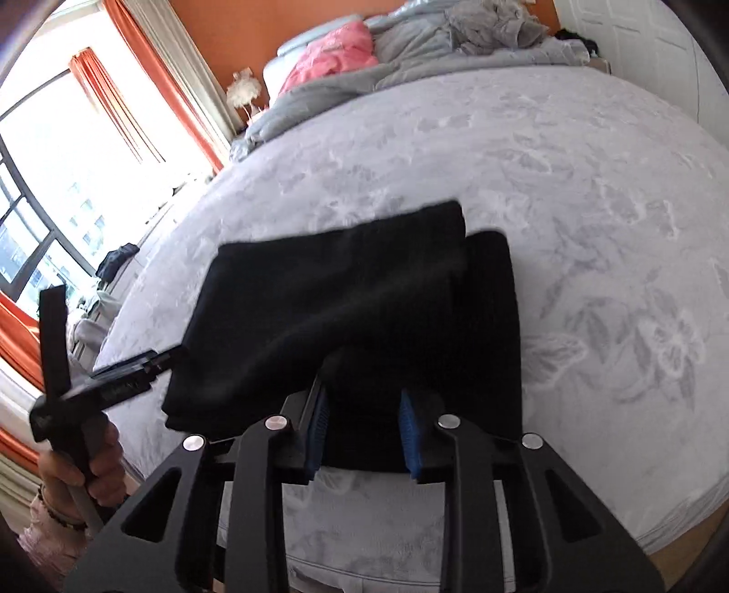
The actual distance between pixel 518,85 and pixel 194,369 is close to 94.0 centimeters.
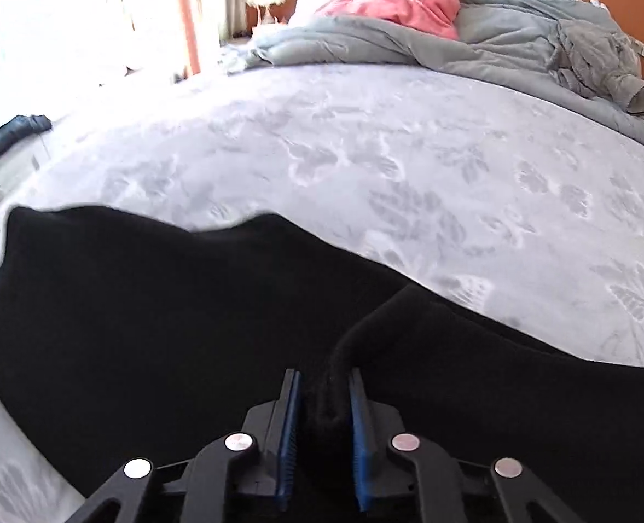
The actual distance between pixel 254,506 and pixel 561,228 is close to 37.9 centimeters.
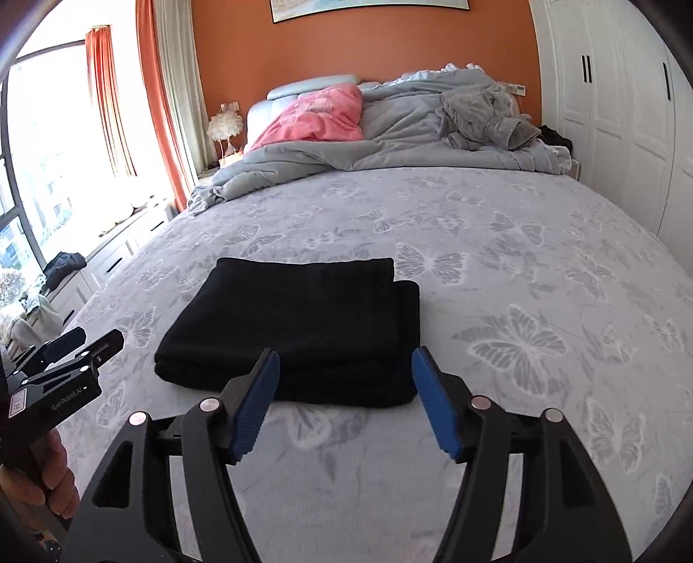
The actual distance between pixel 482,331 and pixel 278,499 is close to 28.9 centimeters.
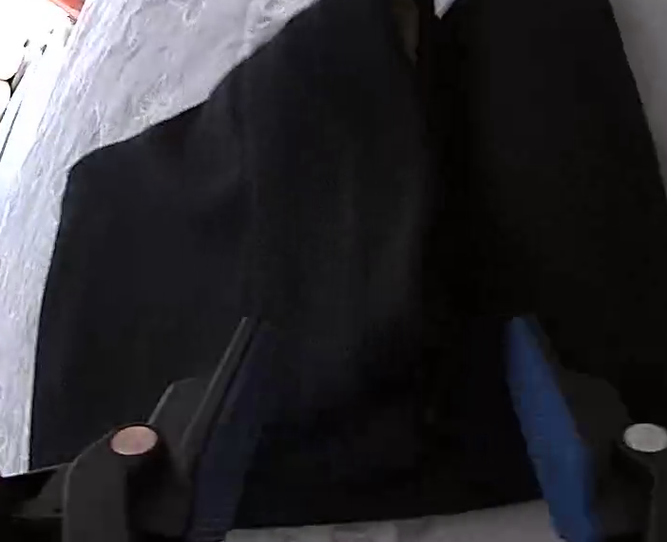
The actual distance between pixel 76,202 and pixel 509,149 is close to 27.3 centimeters.
